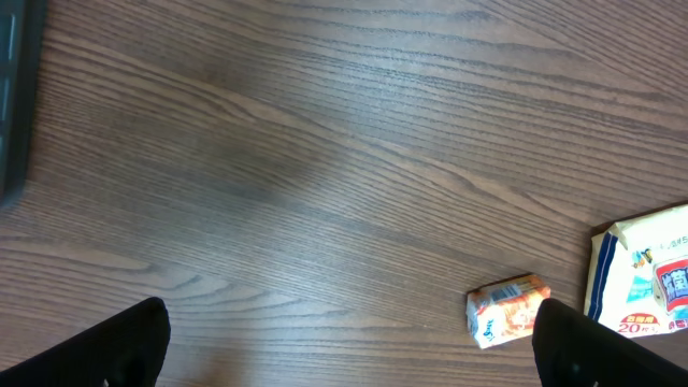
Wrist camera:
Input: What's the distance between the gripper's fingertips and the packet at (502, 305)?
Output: roughly 0.281 m
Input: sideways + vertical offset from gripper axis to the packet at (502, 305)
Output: 0.147 m right and 0.163 m down
